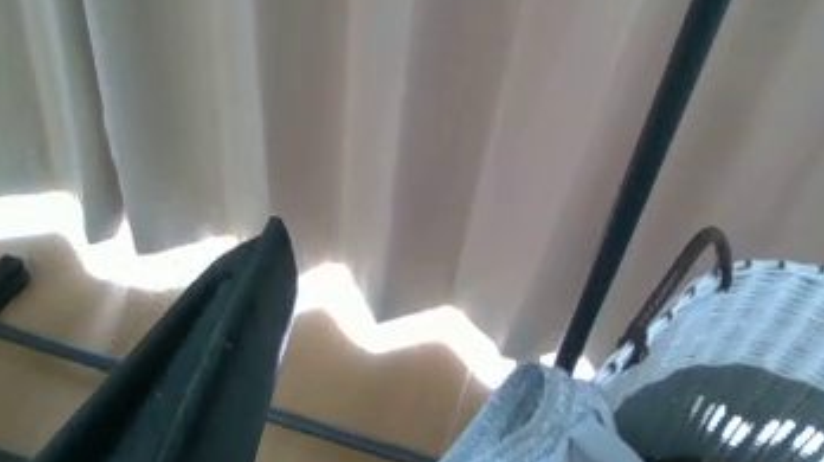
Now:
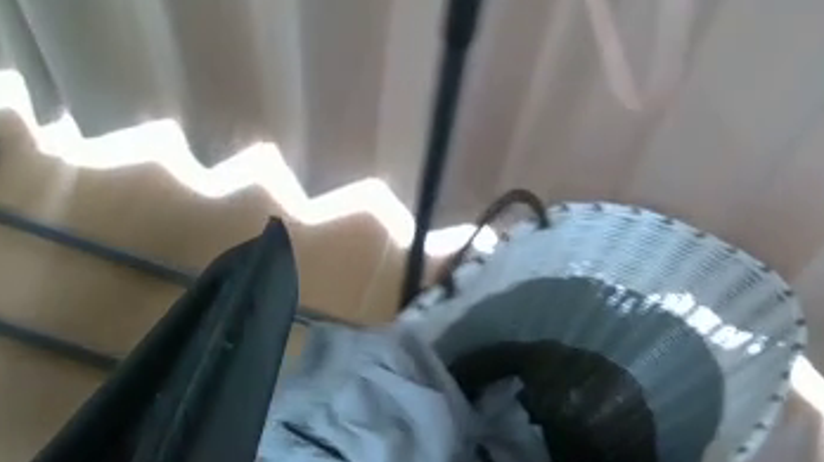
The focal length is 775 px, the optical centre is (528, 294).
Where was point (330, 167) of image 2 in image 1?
[406, 287]
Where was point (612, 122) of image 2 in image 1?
[740, 208]
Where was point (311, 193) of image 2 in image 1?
[381, 317]
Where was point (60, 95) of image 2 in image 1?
[122, 203]
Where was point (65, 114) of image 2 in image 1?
[122, 227]
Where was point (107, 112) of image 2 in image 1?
[170, 224]
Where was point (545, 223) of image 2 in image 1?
[726, 282]
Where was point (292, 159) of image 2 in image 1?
[364, 279]
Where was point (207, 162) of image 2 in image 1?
hidden
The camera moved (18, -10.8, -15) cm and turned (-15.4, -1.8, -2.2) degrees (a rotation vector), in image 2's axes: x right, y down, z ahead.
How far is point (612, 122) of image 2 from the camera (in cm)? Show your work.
In image 1: (740, 208)
Lens distortion: small
Without the rotation = (740, 208) rotated by (15.4, 1.8, 2.2) degrees = (790, -7)
Shift in x = 790 - 612 = 178 px
Pixels from centre = 790 - 528 = 262 px
Depth = (focal length * move right - pixels from centre * move ahead) / shift = (775 * 18 - 262 * (-15)) / 178 = (13950 - (-3930)) / 178 = 17880 / 178 = 100.4 cm
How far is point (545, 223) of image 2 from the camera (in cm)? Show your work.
In image 1: (726, 282)
Lens distortion: small
Without the rotation = (726, 282) rotated by (15.4, 1.8, 2.2) degrees = (765, 75)
Shift in x = 765 - 545 = 220 px
Pixels from centre = 765 - 528 = 237 px
Depth = (focal length * move right - pixels from centre * move ahead) / shift = (775 * 18 - 237 * (-15)) / 220 = (13950 - (-3555)) / 220 = 17505 / 220 = 79.6 cm
